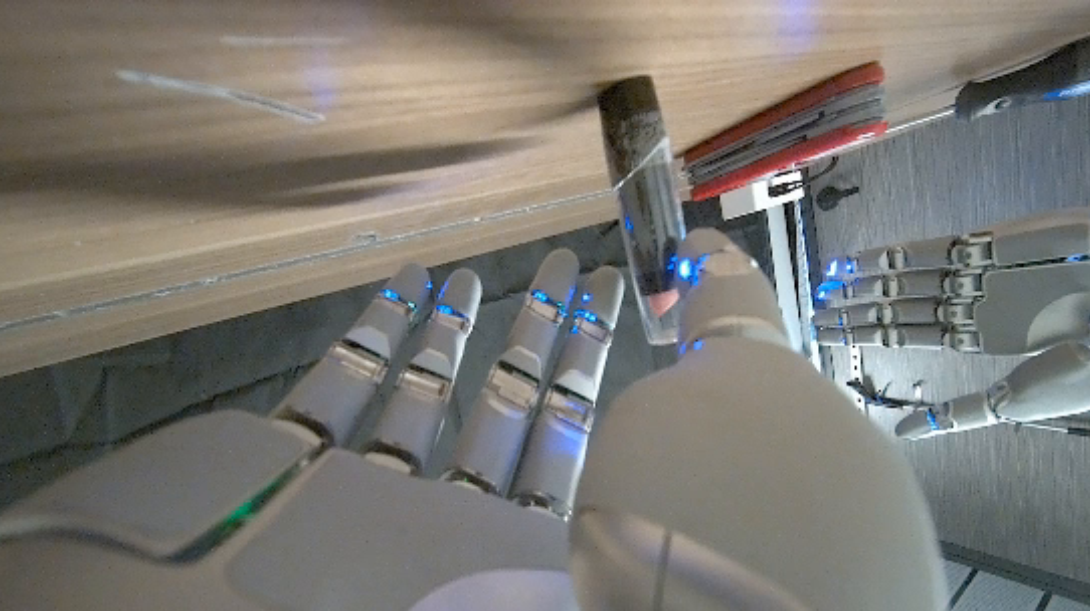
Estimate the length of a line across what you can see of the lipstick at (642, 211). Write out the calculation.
Actual size ≈ 1.9 cm
Edge pixels: (621, 216), (680, 204)
Size in pixels = √((680 − 621)² + (216 − 204)²) = 60 px
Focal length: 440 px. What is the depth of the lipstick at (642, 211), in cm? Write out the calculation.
Distance from the camera = focal length × actual size / size in pixels = 440 × 1.9 / 60 = 13.9 cm
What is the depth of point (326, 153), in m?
0.125
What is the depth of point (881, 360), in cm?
180.5
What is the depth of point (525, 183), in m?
0.239
